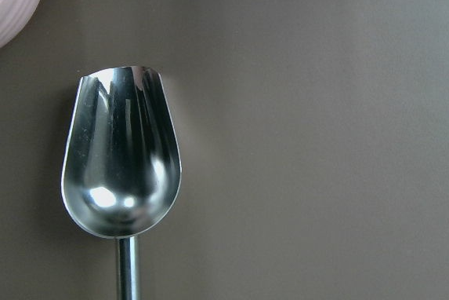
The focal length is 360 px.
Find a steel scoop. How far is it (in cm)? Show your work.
Pixel: (121, 178)
Edge pixels: (61, 175), (177, 193)
Size in the image = √((177 − 61)² + (193 − 175)²) = 117 px
Actual size ≈ 9.3 cm
Distance from the camera = focal length × actual size ÷ size in the image = 360 × 9.3 ÷ 117 = 28.6 cm
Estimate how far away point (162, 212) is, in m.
0.289
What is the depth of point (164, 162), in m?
0.306
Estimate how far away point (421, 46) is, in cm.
33.3
